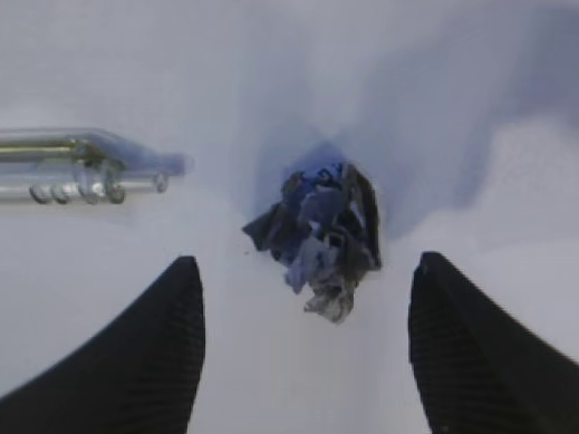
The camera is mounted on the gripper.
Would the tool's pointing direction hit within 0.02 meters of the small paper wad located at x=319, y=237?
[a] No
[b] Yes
[b]
